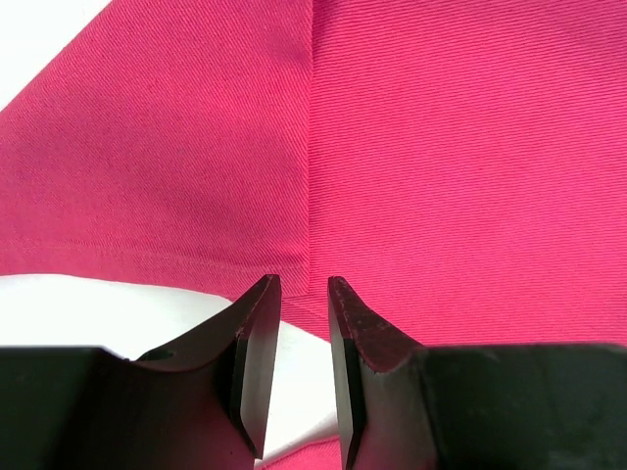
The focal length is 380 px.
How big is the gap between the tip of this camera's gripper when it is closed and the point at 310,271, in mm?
41

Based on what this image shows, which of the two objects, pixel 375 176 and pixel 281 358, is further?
pixel 281 358

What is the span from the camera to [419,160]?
0.561 feet

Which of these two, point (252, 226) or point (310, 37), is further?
point (252, 226)

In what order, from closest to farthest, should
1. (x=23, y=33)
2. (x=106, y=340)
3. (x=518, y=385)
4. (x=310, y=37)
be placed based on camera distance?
1. (x=518, y=385)
2. (x=310, y=37)
3. (x=23, y=33)
4. (x=106, y=340)

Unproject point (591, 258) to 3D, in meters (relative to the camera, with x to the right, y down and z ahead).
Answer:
(0.125, 0.008, 0.173)

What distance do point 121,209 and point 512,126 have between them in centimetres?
18.8

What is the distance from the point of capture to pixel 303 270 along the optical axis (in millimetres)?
190

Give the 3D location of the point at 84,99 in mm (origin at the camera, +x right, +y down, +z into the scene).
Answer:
(-108, -66, 177)

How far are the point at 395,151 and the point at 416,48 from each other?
4.2 cm

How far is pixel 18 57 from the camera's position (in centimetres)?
18.0

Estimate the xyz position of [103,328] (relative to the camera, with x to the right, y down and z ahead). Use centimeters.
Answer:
(-12.0, 5.0, 21.5)

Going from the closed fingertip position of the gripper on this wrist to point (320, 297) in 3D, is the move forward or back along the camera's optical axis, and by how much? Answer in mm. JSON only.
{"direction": "forward", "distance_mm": 44}

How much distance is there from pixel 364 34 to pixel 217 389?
0.149 metres

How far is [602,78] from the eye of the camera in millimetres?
155

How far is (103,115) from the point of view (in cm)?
17.9

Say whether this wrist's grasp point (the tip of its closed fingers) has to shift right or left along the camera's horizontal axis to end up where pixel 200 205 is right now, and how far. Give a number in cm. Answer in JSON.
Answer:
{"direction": "left", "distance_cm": 5.1}

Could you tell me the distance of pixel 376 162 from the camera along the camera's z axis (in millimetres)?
173

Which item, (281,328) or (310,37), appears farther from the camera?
(281,328)

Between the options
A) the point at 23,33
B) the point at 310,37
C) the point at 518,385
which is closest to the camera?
the point at 518,385

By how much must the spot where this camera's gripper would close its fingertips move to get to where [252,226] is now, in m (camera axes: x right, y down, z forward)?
(-0.025, -0.023, 0.036)

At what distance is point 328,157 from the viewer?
0.567ft

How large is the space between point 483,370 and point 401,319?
0.162m

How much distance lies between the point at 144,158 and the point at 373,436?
0.169 meters

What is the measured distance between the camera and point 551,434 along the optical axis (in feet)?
0.096

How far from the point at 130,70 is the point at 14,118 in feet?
0.198

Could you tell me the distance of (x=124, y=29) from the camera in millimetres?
167
